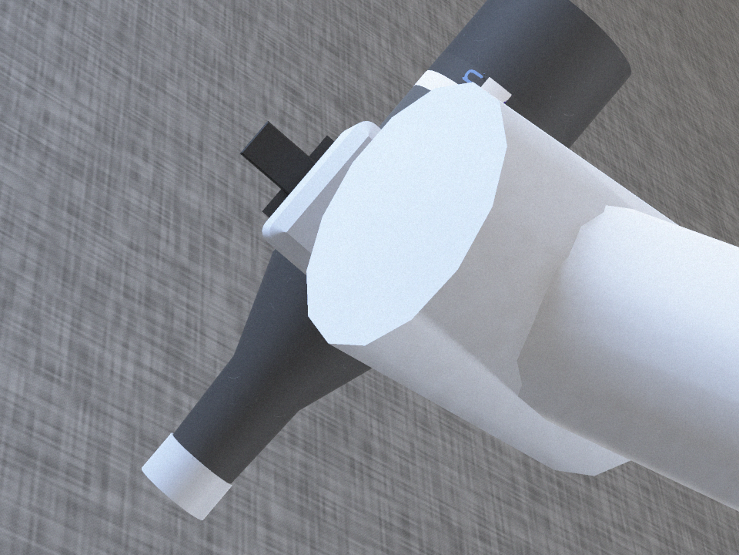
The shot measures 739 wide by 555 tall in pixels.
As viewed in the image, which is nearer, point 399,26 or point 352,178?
point 352,178

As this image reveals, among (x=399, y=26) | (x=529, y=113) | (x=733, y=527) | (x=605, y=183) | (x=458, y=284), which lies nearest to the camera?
(x=458, y=284)

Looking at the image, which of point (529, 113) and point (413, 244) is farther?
point (529, 113)

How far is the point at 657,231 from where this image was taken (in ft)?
1.120

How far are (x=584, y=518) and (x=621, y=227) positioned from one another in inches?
36.94

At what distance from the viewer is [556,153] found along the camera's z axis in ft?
1.149

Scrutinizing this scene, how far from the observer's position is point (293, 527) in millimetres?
1016

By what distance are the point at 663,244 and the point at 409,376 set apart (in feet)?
0.195

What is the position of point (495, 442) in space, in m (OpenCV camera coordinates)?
(0.091, 0.119, 1.233)

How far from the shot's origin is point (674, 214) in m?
1.738

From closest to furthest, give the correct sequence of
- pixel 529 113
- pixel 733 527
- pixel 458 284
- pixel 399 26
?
1. pixel 458 284
2. pixel 529 113
3. pixel 733 527
4. pixel 399 26

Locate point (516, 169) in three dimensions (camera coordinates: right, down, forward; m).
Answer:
(0.029, -0.021, 0.336)

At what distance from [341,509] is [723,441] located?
0.758m

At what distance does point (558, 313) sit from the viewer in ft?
1.105

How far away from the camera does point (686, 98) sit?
6.492ft

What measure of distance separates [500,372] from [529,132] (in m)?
0.049

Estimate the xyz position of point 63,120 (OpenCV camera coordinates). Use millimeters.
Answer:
(-198, -101, 1100)

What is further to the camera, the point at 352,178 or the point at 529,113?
the point at 529,113

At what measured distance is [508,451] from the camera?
48.74 inches

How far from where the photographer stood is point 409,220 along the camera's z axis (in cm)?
35.2

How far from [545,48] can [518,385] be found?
0.943ft

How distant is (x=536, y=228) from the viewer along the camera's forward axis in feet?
1.104

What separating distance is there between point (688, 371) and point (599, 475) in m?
1.008
